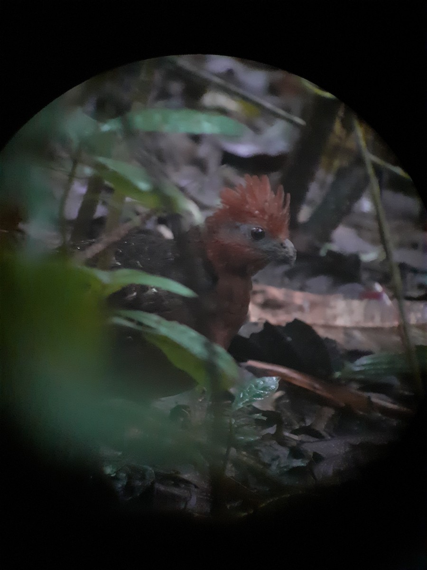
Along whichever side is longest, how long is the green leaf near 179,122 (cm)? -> roughly 10.4 centimeters
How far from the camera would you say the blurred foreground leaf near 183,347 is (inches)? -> roughly 19.2 inches
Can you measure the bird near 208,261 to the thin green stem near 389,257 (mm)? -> roughly 143 millimeters
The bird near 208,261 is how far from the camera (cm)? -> roughly 54.2 centimeters
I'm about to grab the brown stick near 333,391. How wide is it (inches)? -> roughly 0.5 inches
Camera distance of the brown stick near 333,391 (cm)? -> roughly 53.4 centimeters
